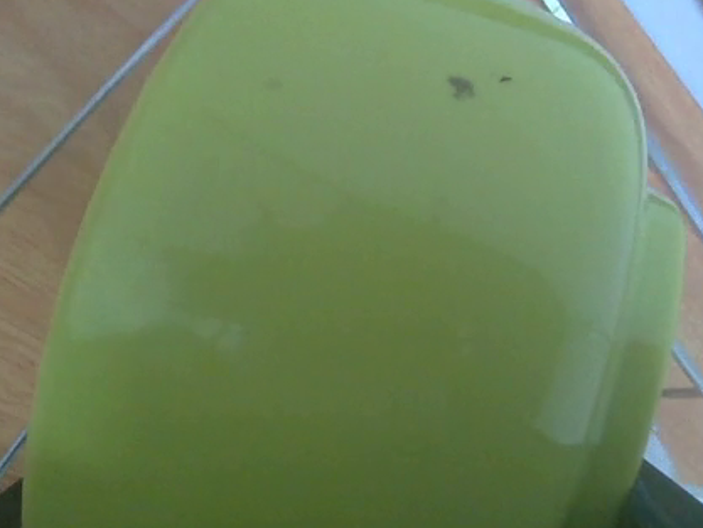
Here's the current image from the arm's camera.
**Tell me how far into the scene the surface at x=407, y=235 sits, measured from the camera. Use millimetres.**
~60 mm.

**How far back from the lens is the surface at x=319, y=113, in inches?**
~2.4 in.

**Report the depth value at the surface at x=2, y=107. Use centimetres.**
~14.1 cm.

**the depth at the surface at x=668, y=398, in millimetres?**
~301 mm.

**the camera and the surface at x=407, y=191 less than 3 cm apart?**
No.

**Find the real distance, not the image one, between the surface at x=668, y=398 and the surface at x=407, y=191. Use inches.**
~11.2 in.

